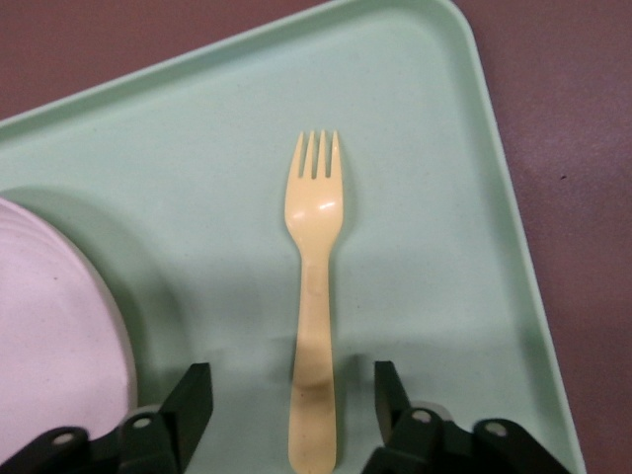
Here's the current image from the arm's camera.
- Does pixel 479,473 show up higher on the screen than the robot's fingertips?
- no
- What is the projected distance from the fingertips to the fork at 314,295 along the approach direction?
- 9 millimetres
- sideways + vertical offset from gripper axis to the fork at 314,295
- right: 9 millimetres; up: 34 millimetres
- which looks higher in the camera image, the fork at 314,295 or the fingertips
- the fork at 314,295
